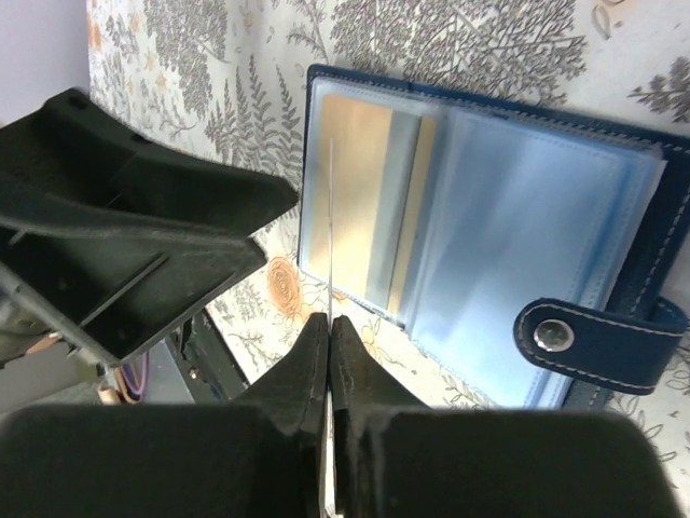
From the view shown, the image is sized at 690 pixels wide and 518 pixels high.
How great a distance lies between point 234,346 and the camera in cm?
37.7

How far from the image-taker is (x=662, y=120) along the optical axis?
0.407 ft

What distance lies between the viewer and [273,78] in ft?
0.852

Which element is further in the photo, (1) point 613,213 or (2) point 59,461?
(1) point 613,213

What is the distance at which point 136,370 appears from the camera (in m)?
0.656

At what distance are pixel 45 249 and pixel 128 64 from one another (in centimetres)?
34.3

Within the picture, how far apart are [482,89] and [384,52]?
0.169 ft

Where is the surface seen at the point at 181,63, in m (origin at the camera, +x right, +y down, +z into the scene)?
(-0.124, -0.149, 0.352)

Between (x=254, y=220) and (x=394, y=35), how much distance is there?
0.317 feet

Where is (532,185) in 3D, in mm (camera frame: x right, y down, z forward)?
(57, -23, 144)

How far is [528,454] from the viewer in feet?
0.104

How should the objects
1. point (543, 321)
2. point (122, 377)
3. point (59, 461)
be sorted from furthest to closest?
point (122, 377) > point (543, 321) > point (59, 461)

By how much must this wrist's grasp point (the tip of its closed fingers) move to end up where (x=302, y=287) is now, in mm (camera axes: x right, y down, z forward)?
(-21, -3, 131)

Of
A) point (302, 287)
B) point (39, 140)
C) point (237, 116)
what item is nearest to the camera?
point (39, 140)

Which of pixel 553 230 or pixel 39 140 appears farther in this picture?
pixel 39 140

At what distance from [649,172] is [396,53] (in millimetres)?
108

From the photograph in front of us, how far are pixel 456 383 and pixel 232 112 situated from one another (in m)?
0.219

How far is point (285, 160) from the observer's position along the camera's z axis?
0.267 metres

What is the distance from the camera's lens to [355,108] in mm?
194

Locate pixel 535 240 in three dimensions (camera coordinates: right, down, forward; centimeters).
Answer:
(5.9, -0.6, 14.6)

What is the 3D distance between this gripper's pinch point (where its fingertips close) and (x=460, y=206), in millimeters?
62

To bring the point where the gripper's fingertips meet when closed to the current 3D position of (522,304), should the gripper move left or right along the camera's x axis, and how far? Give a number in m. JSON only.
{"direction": "right", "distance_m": 0.062}

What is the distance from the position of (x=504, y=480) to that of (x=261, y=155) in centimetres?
27.4

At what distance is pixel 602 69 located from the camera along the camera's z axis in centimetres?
13.3

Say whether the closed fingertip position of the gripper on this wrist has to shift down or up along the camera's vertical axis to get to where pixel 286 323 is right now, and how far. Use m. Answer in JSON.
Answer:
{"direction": "down", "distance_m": 0.022}

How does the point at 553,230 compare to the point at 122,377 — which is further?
the point at 122,377

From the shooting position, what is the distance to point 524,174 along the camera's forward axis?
146mm
